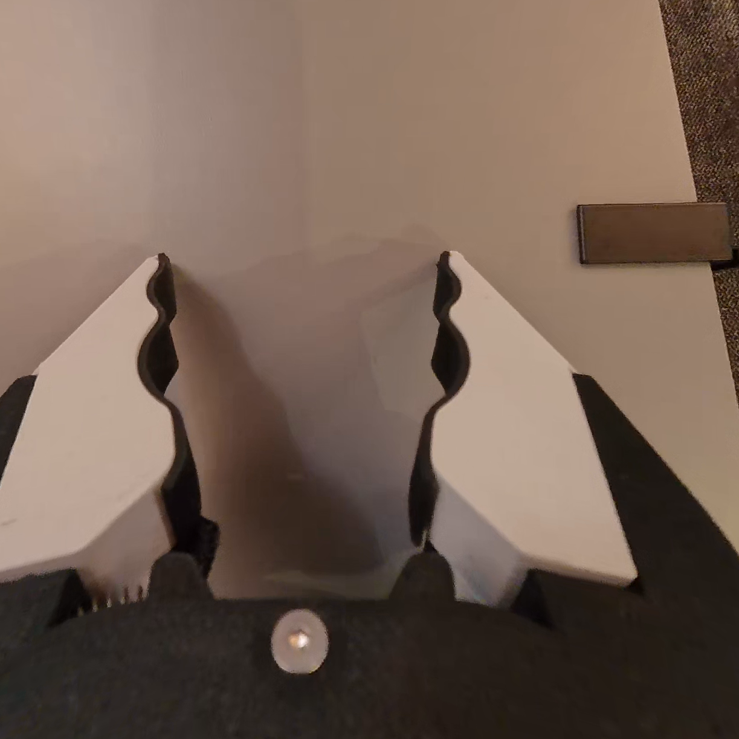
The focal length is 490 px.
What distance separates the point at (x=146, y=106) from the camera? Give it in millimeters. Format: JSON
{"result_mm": 132}
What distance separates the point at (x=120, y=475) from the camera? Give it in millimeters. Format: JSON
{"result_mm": 69}
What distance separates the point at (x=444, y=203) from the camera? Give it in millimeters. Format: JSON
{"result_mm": 147}
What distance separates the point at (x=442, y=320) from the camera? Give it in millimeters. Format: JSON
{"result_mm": 133}
